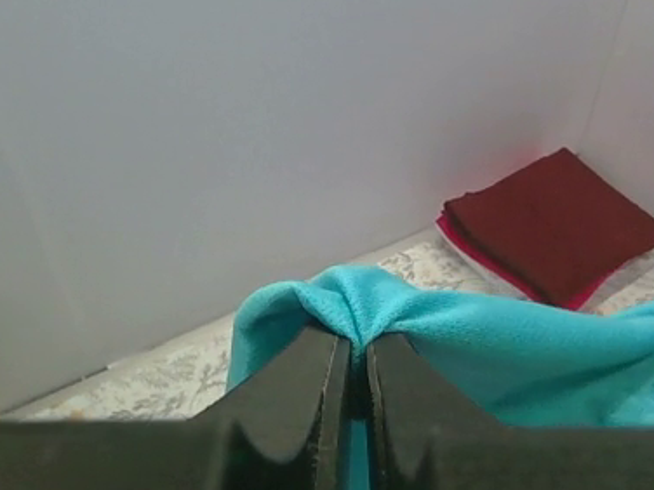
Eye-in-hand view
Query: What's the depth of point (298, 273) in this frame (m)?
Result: Roughly 0.927 metres from the viewpoint.
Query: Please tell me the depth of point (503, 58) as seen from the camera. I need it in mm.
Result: I'd say 871 millimetres.
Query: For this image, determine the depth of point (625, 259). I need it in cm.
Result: Close to 86.0 centimetres.
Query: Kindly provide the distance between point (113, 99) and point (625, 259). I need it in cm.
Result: Best guess: 64.2 centimetres.
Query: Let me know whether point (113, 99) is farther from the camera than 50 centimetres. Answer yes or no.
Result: Yes.
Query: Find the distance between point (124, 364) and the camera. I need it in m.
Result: That's 0.837 metres.
